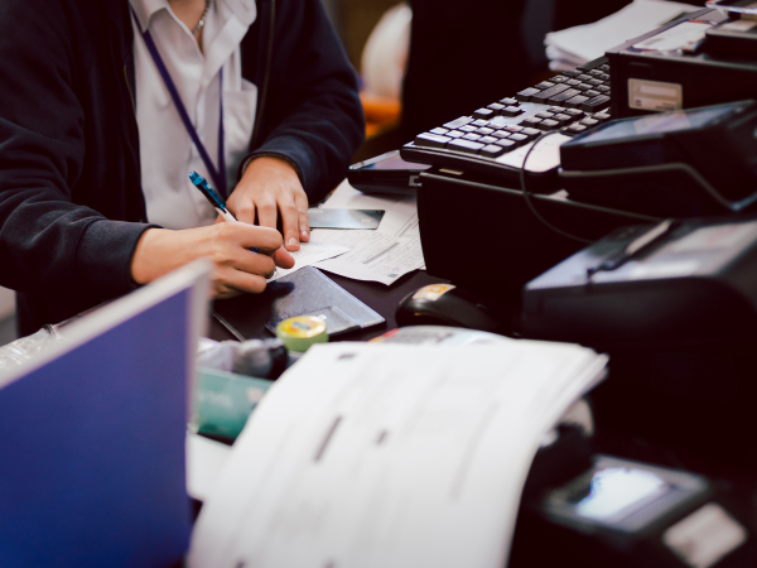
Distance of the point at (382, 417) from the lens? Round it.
around 30 inches
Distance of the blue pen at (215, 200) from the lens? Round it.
around 46 inches
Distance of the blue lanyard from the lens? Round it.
around 54 inches
